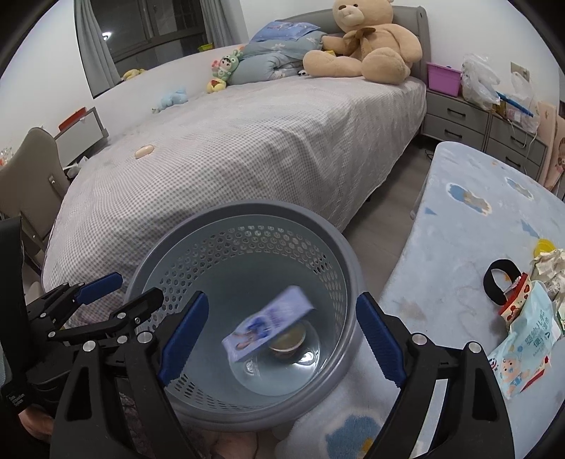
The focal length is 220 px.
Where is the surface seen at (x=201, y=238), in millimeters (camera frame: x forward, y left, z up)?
(293, 115, -3)

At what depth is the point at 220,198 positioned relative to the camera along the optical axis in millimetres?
321

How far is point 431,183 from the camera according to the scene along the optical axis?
0.279 metres

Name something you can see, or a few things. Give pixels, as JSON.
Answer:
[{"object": "cup", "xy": [288, 341]}]

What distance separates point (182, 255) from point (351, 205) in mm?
541

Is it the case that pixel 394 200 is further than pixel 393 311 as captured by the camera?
Yes

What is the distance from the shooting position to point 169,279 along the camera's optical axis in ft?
0.893

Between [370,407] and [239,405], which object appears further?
[239,405]

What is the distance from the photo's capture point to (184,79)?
1.252 m

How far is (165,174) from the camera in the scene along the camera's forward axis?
0.293 metres

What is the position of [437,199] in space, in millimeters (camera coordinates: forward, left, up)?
(252, -222, 54)

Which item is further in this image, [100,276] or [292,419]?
[100,276]

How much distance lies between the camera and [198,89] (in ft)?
4.475

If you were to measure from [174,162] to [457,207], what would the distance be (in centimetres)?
44.5

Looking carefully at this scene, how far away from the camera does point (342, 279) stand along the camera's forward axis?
201mm

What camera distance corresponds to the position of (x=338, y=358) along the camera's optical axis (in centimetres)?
13.5

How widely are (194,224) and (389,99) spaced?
78.0cm

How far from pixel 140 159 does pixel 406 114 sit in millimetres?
1034
